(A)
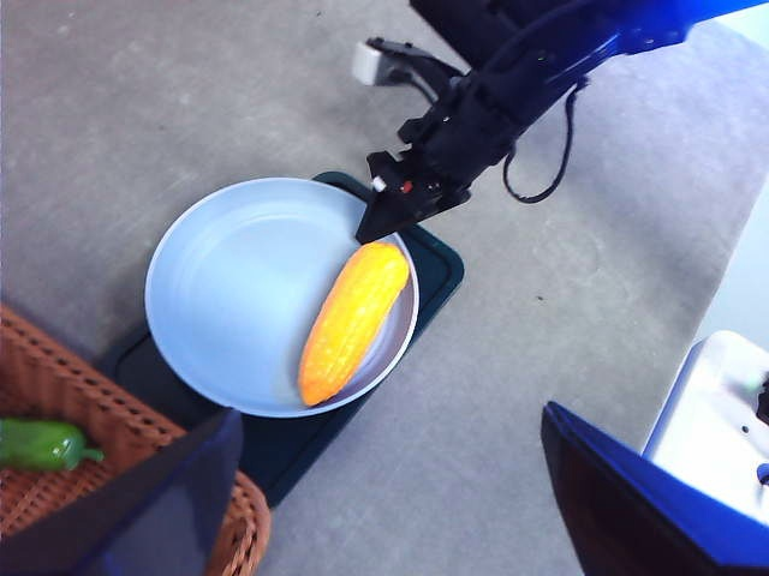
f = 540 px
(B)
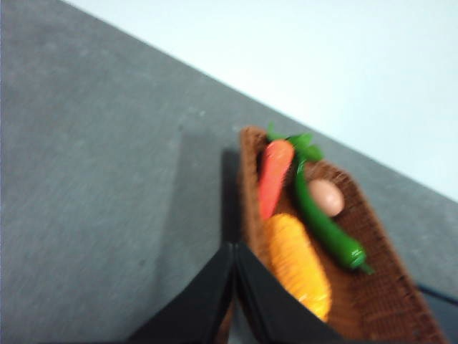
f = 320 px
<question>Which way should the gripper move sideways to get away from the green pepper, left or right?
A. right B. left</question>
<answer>B.</answer>
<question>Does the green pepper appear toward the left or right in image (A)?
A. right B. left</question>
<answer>B.</answer>
